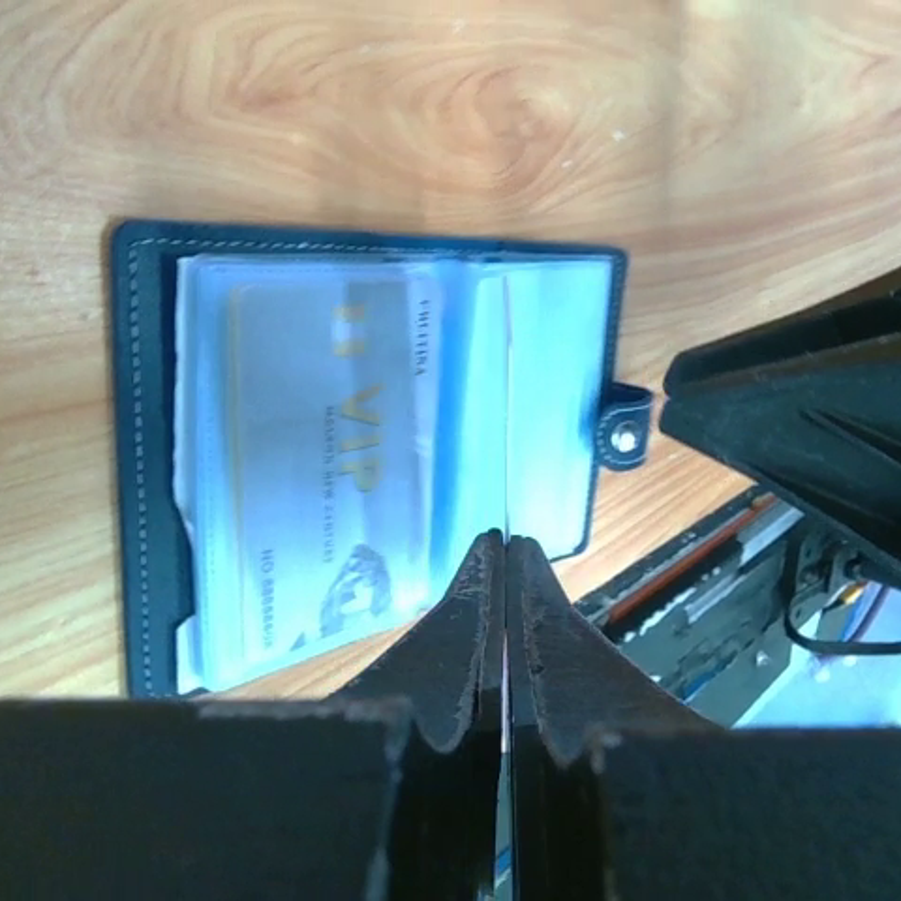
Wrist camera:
lateral move to align with the card holder located at (269, 318)	left: 1.9 inches
